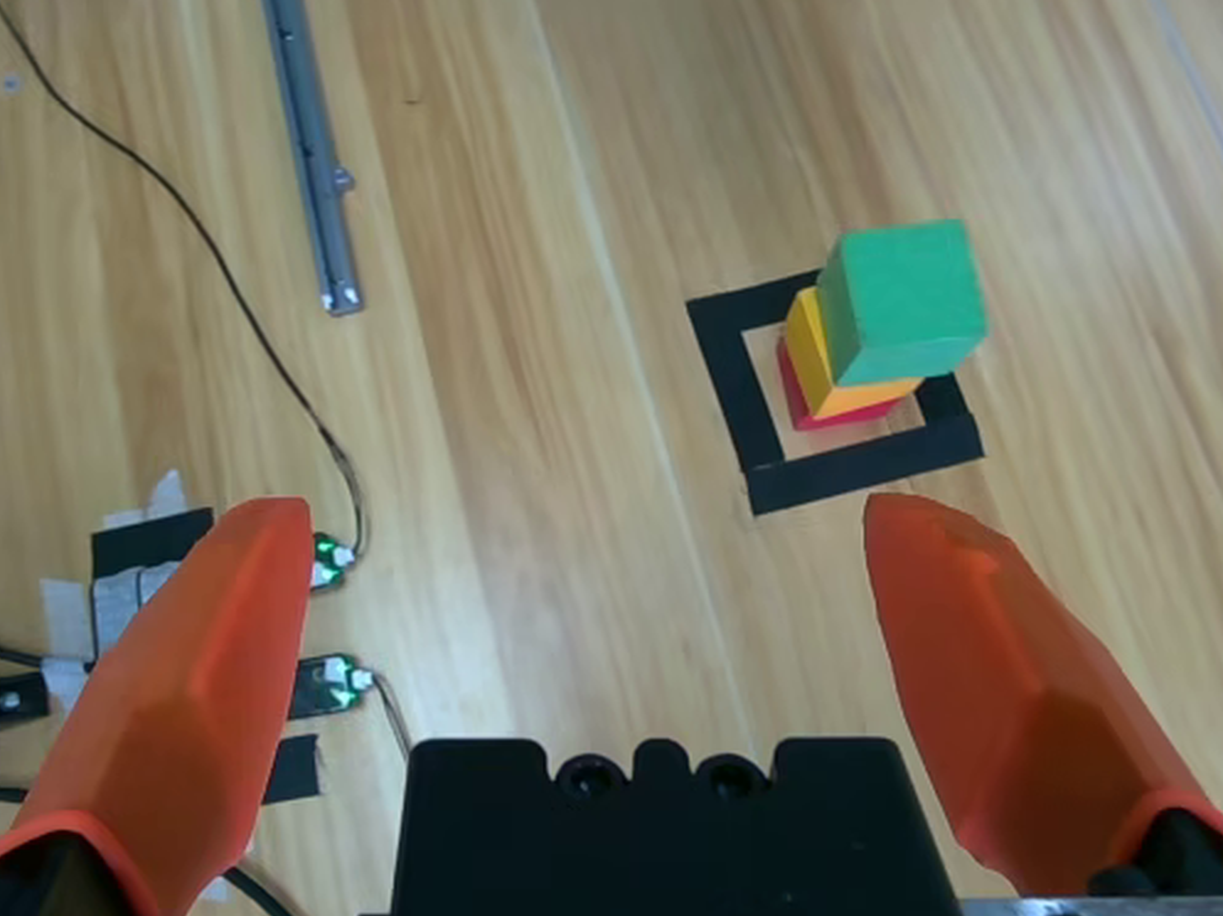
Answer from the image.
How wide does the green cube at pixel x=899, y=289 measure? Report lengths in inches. 2.0 inches
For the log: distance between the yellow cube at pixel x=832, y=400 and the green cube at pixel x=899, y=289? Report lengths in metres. 0.063 metres
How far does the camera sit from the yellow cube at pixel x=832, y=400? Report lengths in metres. 0.359 metres
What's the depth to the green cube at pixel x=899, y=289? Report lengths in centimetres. 30.5 centimetres
